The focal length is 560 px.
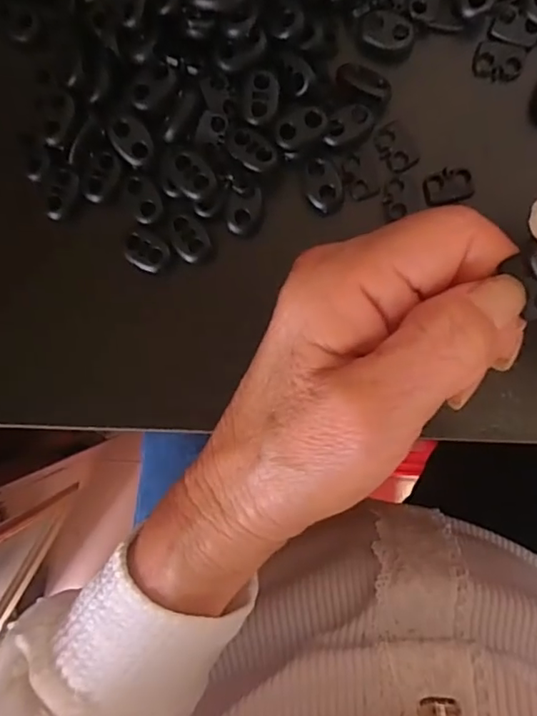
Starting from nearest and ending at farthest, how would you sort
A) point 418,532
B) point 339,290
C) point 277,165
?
point 339,290 → point 277,165 → point 418,532

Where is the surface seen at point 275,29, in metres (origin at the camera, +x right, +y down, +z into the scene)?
(0.003, -0.122, 0.209)

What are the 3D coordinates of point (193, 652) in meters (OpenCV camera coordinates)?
(-0.026, 0.102, 0.195)

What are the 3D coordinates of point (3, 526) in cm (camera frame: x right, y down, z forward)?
(-30.4, 19.4, 64.6)

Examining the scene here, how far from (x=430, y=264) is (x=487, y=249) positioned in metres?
0.02

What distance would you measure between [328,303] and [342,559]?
221 millimetres

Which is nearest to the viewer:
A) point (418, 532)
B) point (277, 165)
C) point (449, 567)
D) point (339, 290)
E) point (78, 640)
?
point (339, 290)

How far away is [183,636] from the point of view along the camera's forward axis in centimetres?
18.7

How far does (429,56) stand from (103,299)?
0.39m

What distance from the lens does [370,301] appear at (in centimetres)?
14.5

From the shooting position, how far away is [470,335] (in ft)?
0.44

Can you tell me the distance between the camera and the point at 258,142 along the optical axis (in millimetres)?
210

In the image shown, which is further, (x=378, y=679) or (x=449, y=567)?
(x=449, y=567)

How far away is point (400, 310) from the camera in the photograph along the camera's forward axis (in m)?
0.15

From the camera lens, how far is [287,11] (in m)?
0.20

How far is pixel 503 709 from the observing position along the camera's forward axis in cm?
23.6

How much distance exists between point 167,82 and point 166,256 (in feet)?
0.21

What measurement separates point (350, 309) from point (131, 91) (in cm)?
13.6

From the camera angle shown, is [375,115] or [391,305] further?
[375,115]

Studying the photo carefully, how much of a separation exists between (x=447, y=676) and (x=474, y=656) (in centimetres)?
1.5

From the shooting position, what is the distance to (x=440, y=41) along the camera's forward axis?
0.723 feet

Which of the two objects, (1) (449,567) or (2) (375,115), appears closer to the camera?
(2) (375,115)

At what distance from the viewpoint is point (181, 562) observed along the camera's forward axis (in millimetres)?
172
